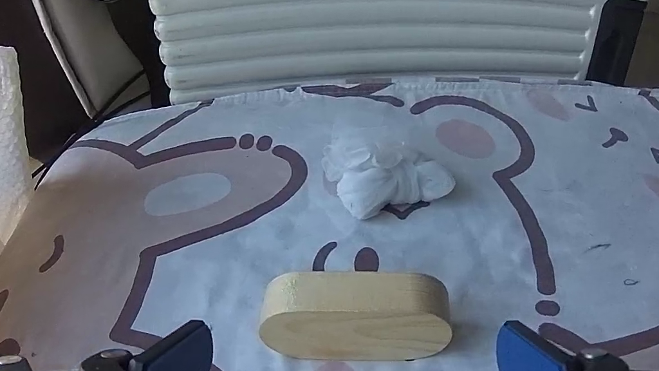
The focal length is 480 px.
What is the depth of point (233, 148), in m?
0.367
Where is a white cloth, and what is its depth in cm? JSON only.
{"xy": [372, 173], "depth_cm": 29.4}
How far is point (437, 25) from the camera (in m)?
0.399
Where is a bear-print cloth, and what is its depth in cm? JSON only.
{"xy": [168, 217], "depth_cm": 31.7}
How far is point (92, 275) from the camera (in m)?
0.281
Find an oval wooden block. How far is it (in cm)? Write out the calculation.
Position in the image: (329, 315)
Opposite edges: (260, 316), (448, 316)
Size in pixels = 448 - 260 = 188 px
Physical size ≈ 8.7 cm
Distance from the camera = focal length · physical size / size in pixels = 480 · 8.7 / 188 = 22.2 cm
